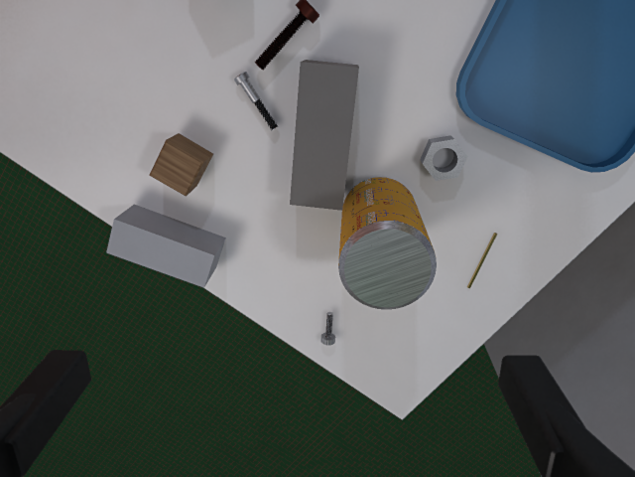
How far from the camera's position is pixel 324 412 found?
167.2 centimetres

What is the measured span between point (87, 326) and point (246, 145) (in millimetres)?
1405

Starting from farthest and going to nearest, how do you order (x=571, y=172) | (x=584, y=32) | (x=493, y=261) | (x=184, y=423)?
(x=184, y=423) → (x=493, y=261) → (x=571, y=172) → (x=584, y=32)

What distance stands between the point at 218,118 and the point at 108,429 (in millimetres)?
1680

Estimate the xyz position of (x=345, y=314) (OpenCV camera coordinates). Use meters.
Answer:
(0.028, 0.074, 0.488)

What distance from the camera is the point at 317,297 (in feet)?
1.586

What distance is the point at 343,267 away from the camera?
1.103 ft

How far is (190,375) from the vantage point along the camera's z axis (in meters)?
1.652

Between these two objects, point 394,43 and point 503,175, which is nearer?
point 394,43

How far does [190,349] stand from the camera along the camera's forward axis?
161.4 cm

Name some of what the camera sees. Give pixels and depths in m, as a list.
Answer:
- block (322, 133): 0.381 m
- can (384, 245): 0.328 m
- cube (181, 164): 0.408 m
- bolt (255, 98): 0.408 m
- nut (450, 168): 0.417 m

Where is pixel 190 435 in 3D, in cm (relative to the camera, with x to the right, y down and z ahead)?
(-44.8, 69.2, 174.8)

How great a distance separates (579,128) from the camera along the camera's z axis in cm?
40.7

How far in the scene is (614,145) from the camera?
410 mm

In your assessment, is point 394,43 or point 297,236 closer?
point 394,43

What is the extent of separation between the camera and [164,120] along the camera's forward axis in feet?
1.411

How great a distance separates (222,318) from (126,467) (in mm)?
758

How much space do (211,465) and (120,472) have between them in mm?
351
